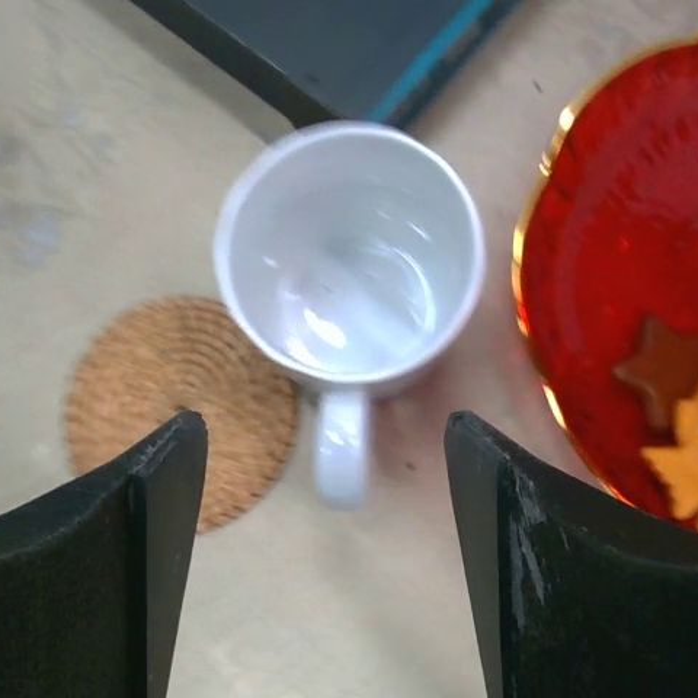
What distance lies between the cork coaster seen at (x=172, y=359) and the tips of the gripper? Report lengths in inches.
6
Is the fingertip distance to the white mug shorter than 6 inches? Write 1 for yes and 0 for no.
1
